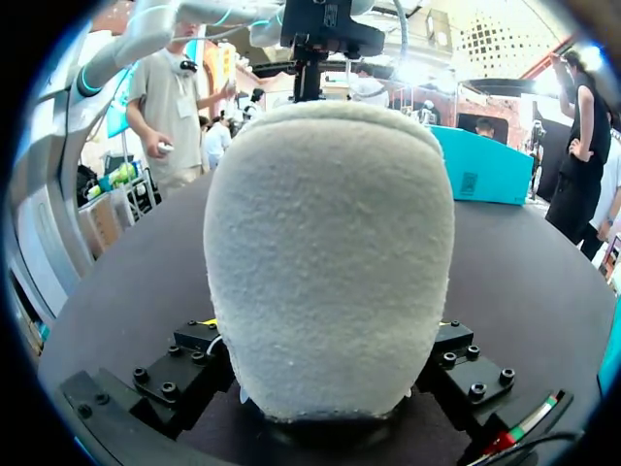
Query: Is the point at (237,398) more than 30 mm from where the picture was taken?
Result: Yes.
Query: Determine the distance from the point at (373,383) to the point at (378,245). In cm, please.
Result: 4.1 cm.
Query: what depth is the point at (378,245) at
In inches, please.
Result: 1.8 in.
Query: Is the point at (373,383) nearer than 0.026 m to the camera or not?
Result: No.
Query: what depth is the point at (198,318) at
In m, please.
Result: 0.128 m.
